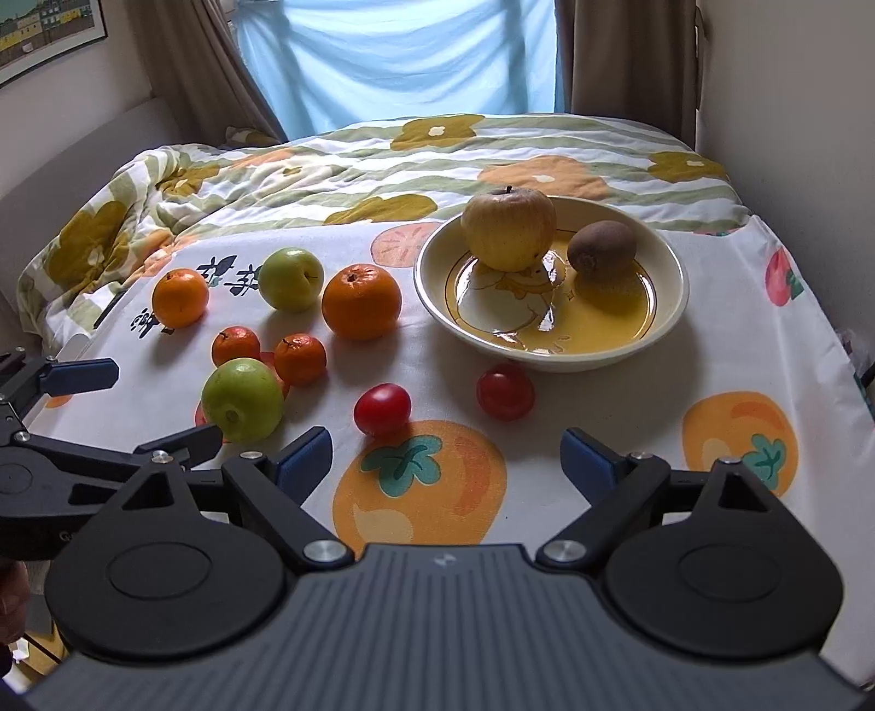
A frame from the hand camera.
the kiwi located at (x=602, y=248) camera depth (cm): 27.5
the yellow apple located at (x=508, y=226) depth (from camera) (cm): 27.5
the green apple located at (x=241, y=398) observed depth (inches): 8.4
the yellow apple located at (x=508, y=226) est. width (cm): 6.9
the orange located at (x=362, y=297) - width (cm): 5.5
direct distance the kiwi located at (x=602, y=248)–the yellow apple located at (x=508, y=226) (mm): 71
